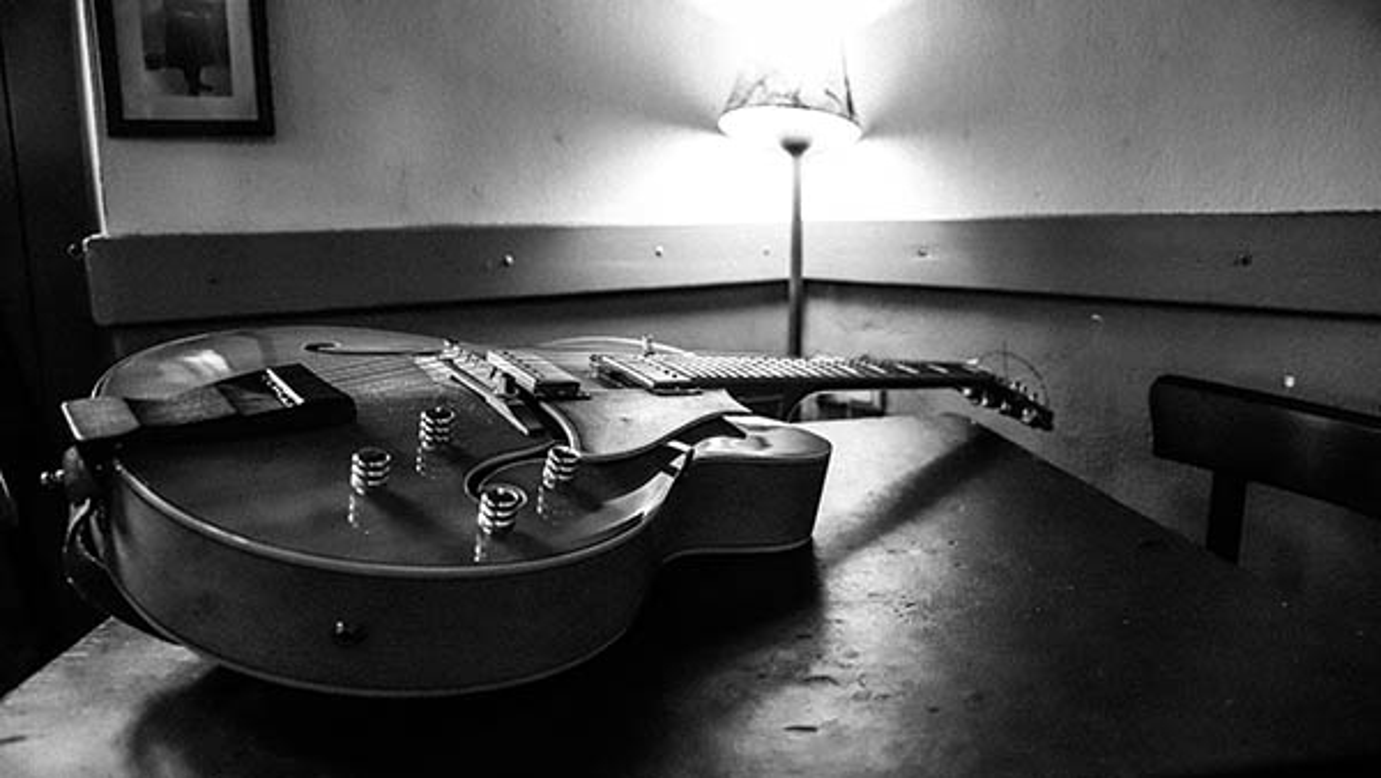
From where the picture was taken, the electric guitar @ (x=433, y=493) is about 1.0m away.
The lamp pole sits 2.2m from the camera.
